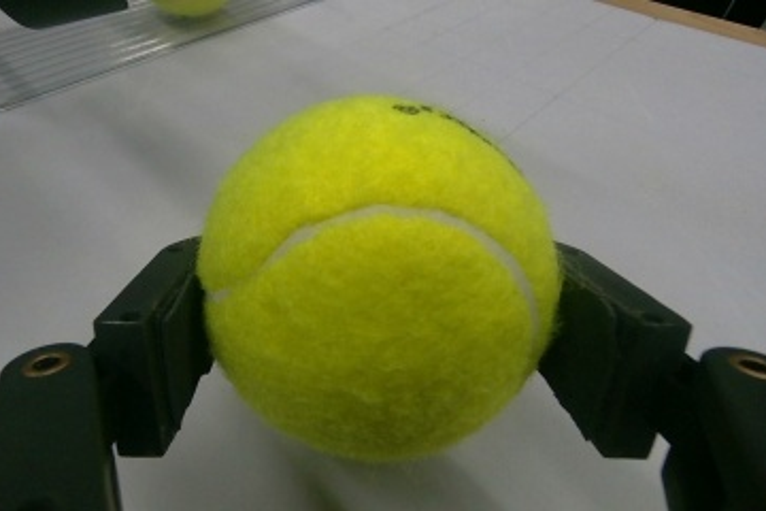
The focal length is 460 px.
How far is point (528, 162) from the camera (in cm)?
20.6
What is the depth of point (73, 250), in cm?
16.6
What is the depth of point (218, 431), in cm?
12.4
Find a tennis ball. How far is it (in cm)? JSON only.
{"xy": [377, 262], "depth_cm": 4.9}
